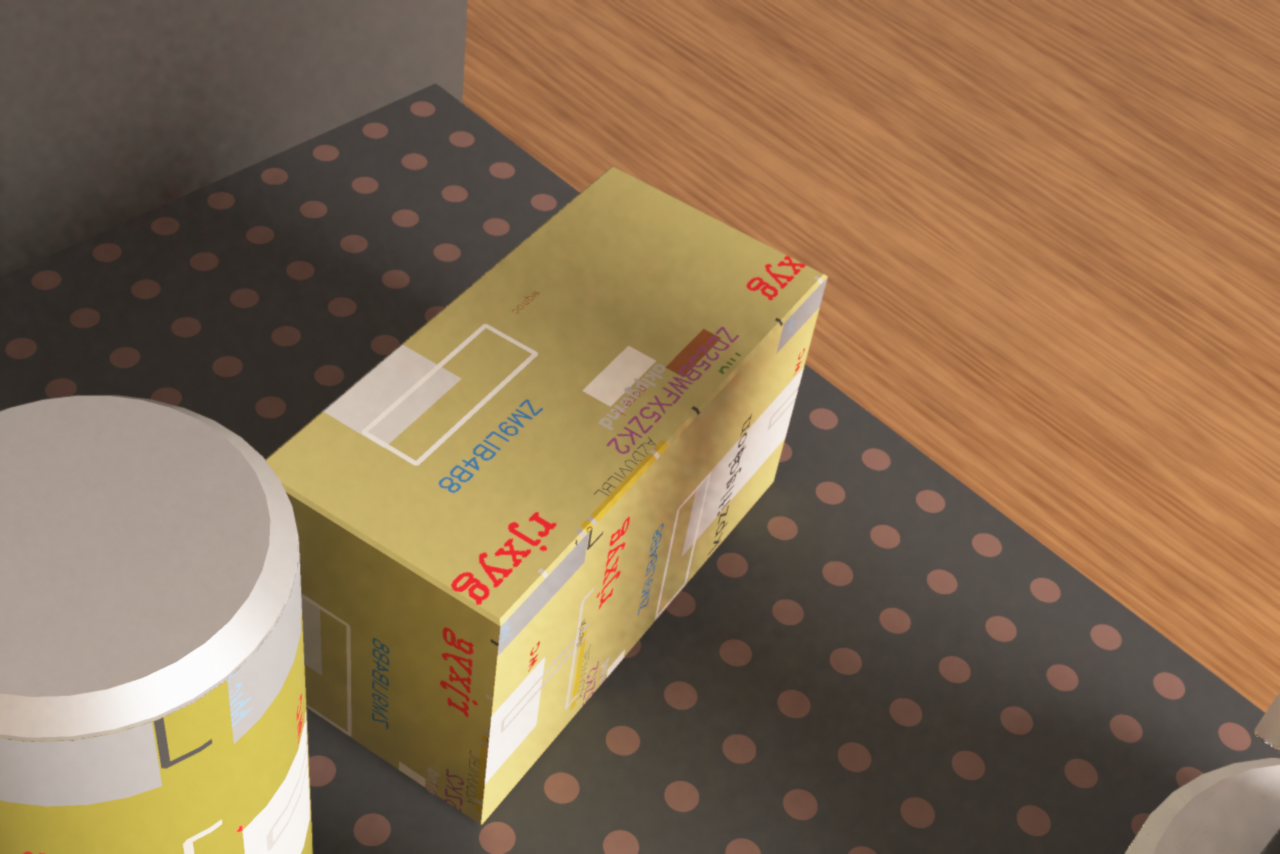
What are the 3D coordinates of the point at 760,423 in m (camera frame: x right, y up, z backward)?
(0.029, 0.001, -0.404)

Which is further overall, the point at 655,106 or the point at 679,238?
the point at 655,106

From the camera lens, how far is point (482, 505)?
33.2 cm

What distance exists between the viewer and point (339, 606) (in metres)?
0.344

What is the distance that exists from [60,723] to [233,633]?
0.027 m

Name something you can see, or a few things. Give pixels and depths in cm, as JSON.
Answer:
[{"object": "box", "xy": [539, 480], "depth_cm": 33.8}]

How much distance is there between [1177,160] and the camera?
1807mm

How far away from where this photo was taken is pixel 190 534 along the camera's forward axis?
25.8 cm

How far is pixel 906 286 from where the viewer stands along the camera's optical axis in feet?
5.298

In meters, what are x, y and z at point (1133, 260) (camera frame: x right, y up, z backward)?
(0.488, 0.165, -1.682)

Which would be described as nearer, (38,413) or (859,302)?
(38,413)

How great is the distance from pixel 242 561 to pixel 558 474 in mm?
95

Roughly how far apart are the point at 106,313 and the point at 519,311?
14.7cm

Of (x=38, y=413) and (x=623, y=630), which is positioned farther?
(x=623, y=630)

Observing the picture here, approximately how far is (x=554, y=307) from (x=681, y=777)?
0.356 feet

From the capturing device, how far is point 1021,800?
0.387 m

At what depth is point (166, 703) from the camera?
0.791 ft

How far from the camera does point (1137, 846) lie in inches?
13.58
